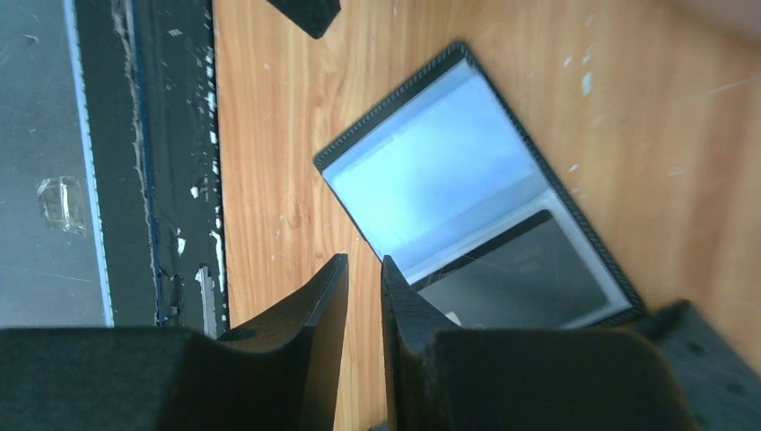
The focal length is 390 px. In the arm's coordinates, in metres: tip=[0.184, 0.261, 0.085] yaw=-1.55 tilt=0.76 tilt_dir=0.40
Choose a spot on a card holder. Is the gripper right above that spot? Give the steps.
Card holder: pixel (450, 192)
Going straight down, the gripper lands at: (405, 230)
Gap right in the picture ≈ 0.023 m
Gap up in the picture ≈ 0.022 m
Picture right, in the arm's axes = (cos(yaw), sin(yaw)) = (cos(-1.55), sin(-1.55)) = (0.021, -1.000)
Picture up, in the arm's axes = (-sin(yaw), cos(yaw)) = (1.000, 0.021)
Move = gap right · picture right + gap up · picture up = 0.023 · (0.021, -1.000) + 0.022 · (1.000, 0.021) = (0.022, -0.023) m
Goal = tip + move = (0.184, 0.261) + (0.022, -0.023) = (0.206, 0.238) m
Length of the move = √(0.022² + (-0.023)²) = 0.032 m
Lined up (within 0.02 m)? 0.032 ≥ 0.02, so no
